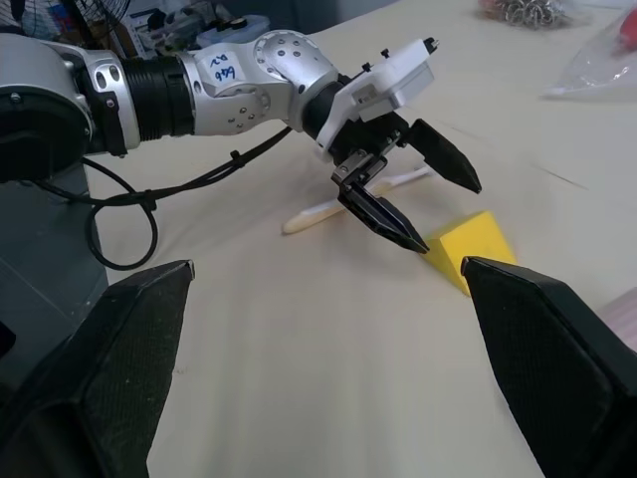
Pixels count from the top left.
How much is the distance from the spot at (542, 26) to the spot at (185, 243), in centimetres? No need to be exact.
60 centimetres
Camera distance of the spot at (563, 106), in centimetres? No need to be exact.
43 centimetres
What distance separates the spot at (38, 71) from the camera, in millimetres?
221 millimetres
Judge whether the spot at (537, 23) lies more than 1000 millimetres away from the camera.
No
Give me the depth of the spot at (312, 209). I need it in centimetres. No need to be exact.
36 centimetres
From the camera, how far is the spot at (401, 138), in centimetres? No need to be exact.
31 centimetres
